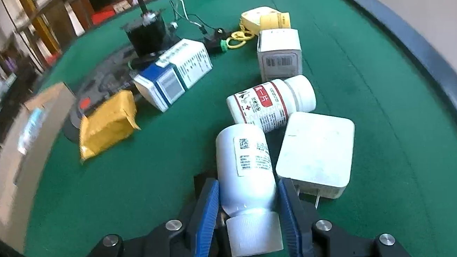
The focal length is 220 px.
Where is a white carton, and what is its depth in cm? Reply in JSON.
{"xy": [280, 54], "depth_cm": 15.4}
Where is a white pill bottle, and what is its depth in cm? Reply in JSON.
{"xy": [246, 171], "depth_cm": 11.0}
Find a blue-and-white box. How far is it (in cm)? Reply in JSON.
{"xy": [174, 73], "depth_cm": 19.2}
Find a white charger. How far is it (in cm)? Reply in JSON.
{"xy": [316, 150], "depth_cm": 12.2}
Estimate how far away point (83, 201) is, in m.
0.157
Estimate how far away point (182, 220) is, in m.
0.081
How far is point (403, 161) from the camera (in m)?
0.129
